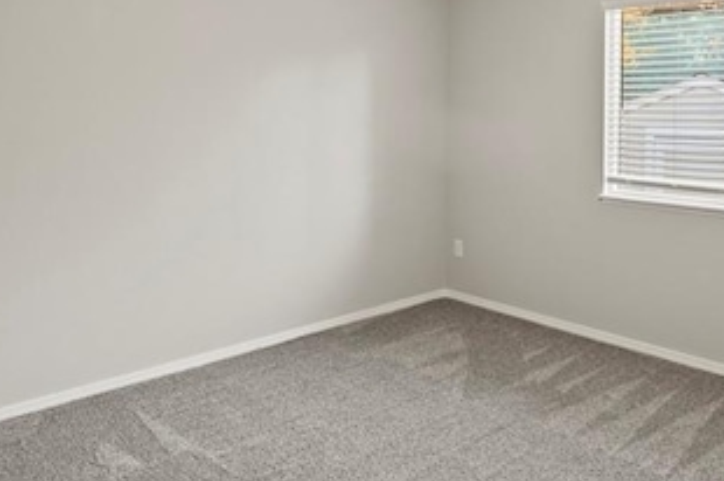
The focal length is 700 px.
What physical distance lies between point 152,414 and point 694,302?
9.04 ft

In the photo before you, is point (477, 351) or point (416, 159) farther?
point (416, 159)

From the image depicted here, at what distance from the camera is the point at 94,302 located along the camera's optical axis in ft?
12.4

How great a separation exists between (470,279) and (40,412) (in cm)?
270

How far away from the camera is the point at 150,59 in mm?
3771

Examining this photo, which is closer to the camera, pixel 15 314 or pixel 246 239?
pixel 15 314

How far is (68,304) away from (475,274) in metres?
2.54

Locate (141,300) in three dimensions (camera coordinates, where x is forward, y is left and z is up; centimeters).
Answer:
(392, 109, -29)

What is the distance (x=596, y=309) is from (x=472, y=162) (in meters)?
1.38

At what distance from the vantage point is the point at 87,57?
3.60 metres

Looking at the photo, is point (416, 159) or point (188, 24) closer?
point (188, 24)

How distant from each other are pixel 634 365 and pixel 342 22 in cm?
272

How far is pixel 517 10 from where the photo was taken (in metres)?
4.40

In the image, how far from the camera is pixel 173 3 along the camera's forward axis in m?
3.80

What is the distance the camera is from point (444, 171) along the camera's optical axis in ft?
16.8

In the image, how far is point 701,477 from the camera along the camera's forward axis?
257 cm

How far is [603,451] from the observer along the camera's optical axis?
2826 millimetres

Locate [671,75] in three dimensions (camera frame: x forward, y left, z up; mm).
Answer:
(3630, -1732, 919)

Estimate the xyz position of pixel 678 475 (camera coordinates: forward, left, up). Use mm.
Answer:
(2598, -1215, -898)

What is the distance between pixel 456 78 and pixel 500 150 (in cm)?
67

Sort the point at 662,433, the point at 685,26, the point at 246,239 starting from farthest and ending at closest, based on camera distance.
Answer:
the point at 246,239
the point at 685,26
the point at 662,433

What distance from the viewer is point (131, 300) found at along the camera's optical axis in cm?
389

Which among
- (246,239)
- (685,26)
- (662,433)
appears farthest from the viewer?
(246,239)
